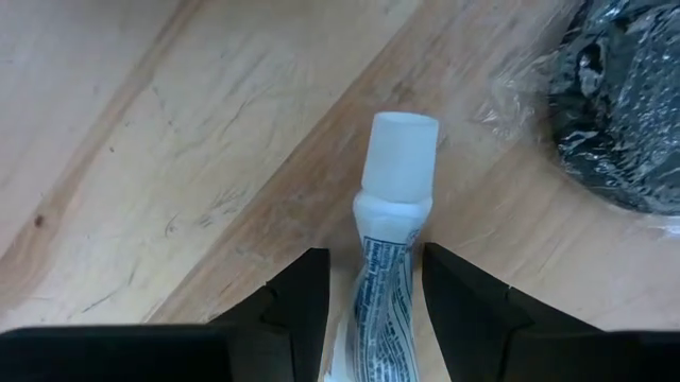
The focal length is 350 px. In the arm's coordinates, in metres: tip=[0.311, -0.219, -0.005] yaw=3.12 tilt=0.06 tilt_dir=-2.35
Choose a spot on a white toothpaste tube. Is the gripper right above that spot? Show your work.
White toothpaste tube: at (374, 351)
Where the gripper would land: (374, 254)
Gap right in the image ≈ -0.002 m
Gap up in the image ≈ -0.019 m
Image right, in the arm's axes = (cos(yaw), sin(yaw)) = (cos(3.12), sin(3.12)) = (-1.000, 0.022)
Image up, in the arm's axes = (-sin(yaw), cos(yaw)) = (-0.022, -1.000)
Move = gap right · image right + gap up · image up = -0.002 · (-1.000, 0.022) + (-0.019) · (-0.022, -1.000) = (0.002, 0.019) m
Target = tip + move = (0.311, -0.219) + (0.002, 0.019) = (0.313, -0.200) m
Length of the move = √(0.002² + 0.019²) = 0.019 m
Lined up (within 0.02 m)? 0.019 < 0.02, so yes
